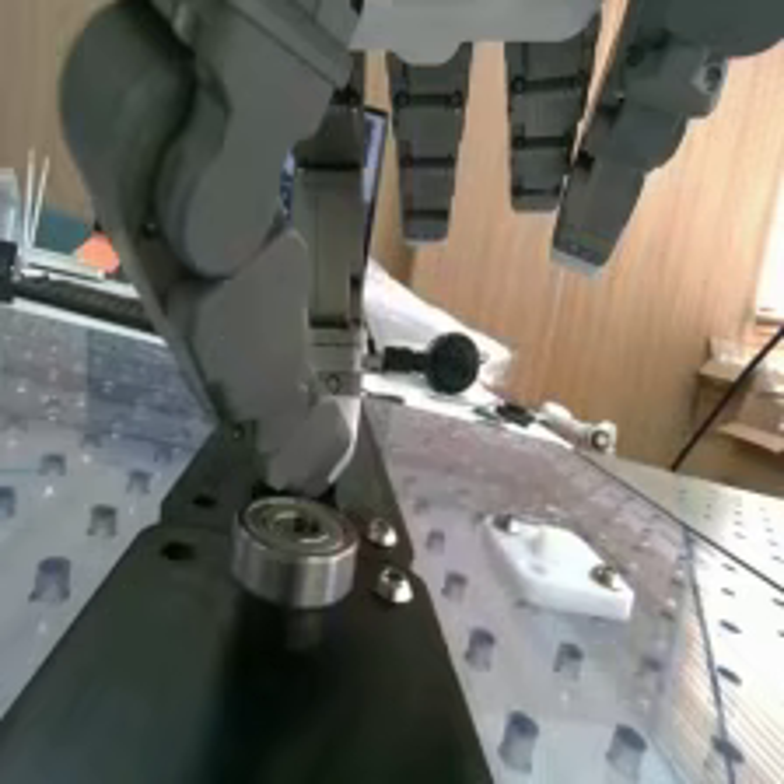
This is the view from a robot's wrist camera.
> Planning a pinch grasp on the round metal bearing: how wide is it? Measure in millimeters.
22 mm
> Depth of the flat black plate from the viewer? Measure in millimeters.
73 mm
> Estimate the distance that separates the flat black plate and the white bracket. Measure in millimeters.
113 mm
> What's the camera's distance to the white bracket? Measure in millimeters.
152 mm
